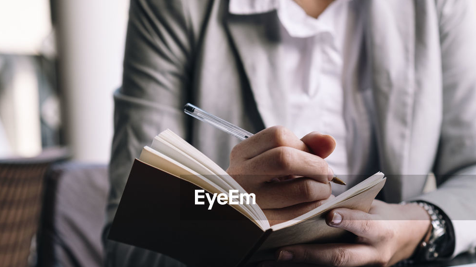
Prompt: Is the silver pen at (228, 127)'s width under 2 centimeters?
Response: yep

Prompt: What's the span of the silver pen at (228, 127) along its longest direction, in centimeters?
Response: 15.3 centimeters

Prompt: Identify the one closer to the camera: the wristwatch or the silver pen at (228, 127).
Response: the silver pen

